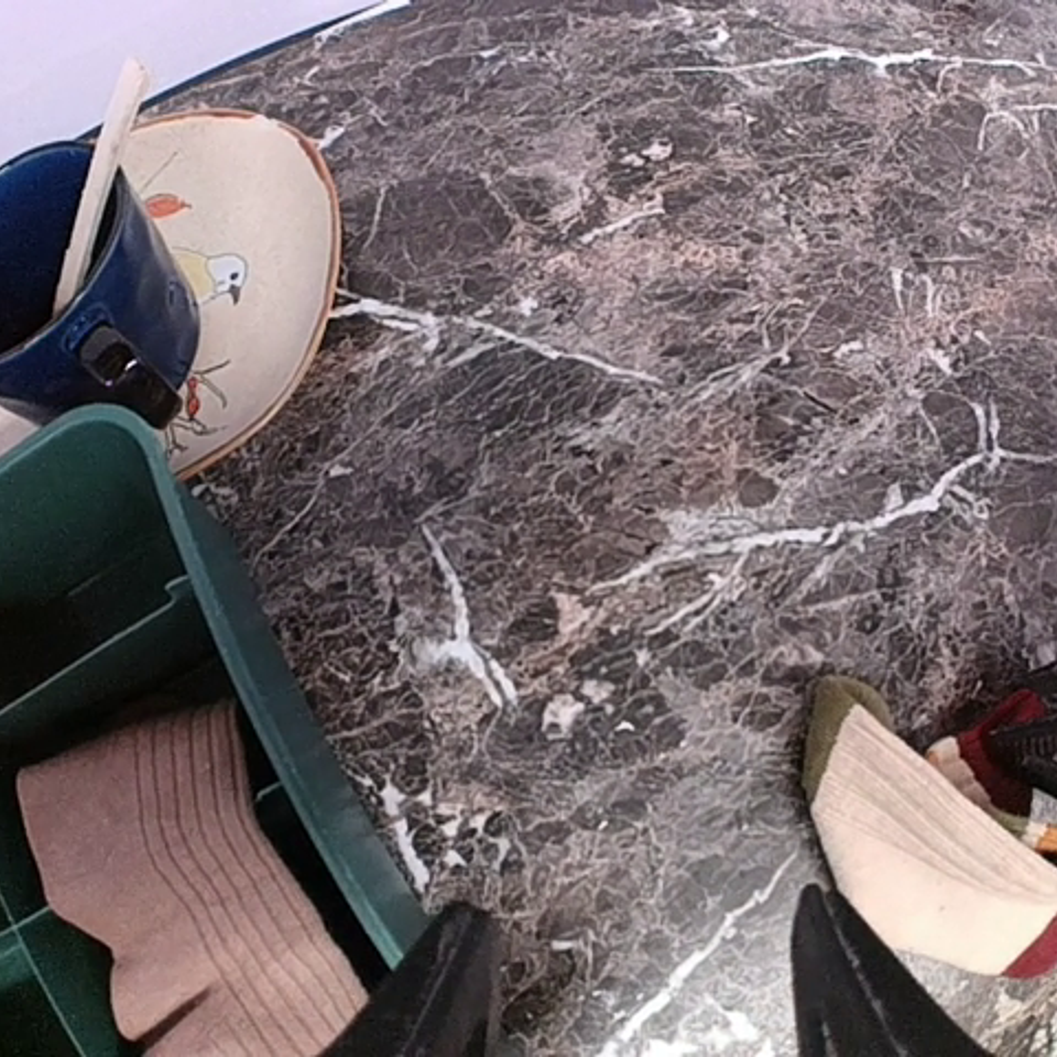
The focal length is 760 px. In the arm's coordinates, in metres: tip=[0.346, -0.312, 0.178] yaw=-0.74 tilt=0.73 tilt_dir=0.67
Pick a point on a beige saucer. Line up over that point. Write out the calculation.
Beige saucer: pixel (238, 197)
Where the gripper would land: (575, 825)
Error right in the picture ~ -0.152 m
Error up in the picture ~ 0.250 m
Picture right, in the arm's axes = (cos(yaw), sin(yaw)) = (cos(-0.74), sin(-0.74)) = (0.738, -0.674)
Picture up, in the arm's axes = (-sin(yaw), cos(yaw)) = (0.674, 0.738)
Move = error right * picture right + error up * picture up = -0.152 * (0.738, -0.674) + 0.250 * (0.674, 0.738) = (0.056, 0.287) m
Target = tip + move = (0.346, -0.312) + (0.056, 0.287) = (0.402, -0.025) m
Distance to move = sqrt(0.056**2 + 0.287**2) = 0.292 m
Lined up before the move (within 0.02 m)? 0.292 >= 0.02, so no
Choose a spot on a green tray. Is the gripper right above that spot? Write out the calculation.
Green tray: pixel (97, 589)
Where the gripper would land: (575, 825)
Error right in the picture ~ -0.186 m
Error up in the picture ~ 0.078 m
Picture right, in the arm's axes = (cos(yaw), sin(yaw)) = (cos(-0.74), sin(-0.74)) = (0.738, -0.674)
Picture up, in the arm's axes = (-sin(yaw), cos(yaw)) = (0.674, 0.738)
Move = error right * picture right + error up * picture up = -0.186 * (0.738, -0.674) + 0.078 * (0.674, 0.738) = (-0.085, 0.183) m
Target = tip + move = (0.346, -0.312) + (-0.085, 0.183) = (0.261, -0.129) m
Distance to move = sqrt((-0.085)**2 + 0.183**2) = 0.202 m
Lined up (within 0.02 m)? 0.202 >= 0.02, so no
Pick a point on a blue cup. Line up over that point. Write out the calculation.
Blue cup: pixel (122, 346)
Where the gripper would land: (575, 825)
Error right in the picture ~ -0.139 m
Error up in the picture ~ 0.130 m
Picture right, in the arm's axes = (cos(yaw), sin(yaw)) = (cos(-0.74), sin(-0.74)) = (0.738, -0.674)
Picture up, in the arm's axes = (-sin(yaw), cos(yaw)) = (0.674, 0.738)
Move = error right * picture right + error up * picture up = -0.139 * (0.738, -0.674) + 0.130 * (0.674, 0.738) = (-0.015, 0.190) m
Target = tip + move = (0.346, -0.312) + (-0.015, 0.190) = (0.331, -0.122) m
Distance to move = sqrt((-0.015)**2 + 0.190**2) = 0.191 m
Lined up before the move (within 0.02 m)? 0.191 >= 0.02, so no
